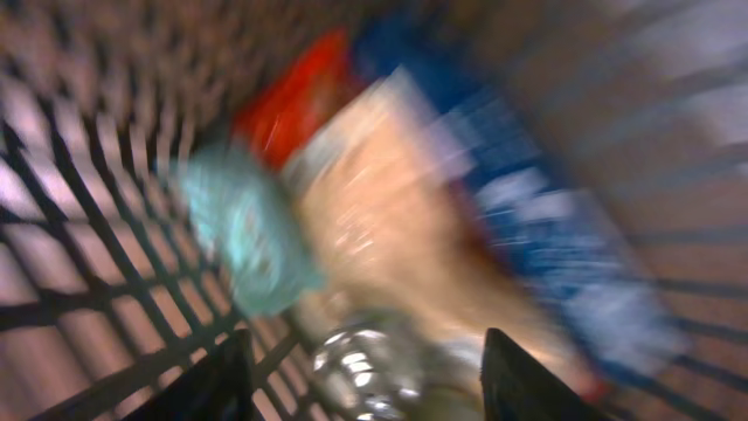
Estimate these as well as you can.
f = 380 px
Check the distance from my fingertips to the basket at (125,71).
195 mm.
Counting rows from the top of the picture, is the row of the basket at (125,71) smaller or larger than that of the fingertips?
Smaller.
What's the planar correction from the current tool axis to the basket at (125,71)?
Left by 129 mm, up by 55 mm.
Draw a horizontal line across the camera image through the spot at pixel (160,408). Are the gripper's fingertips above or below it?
Above.
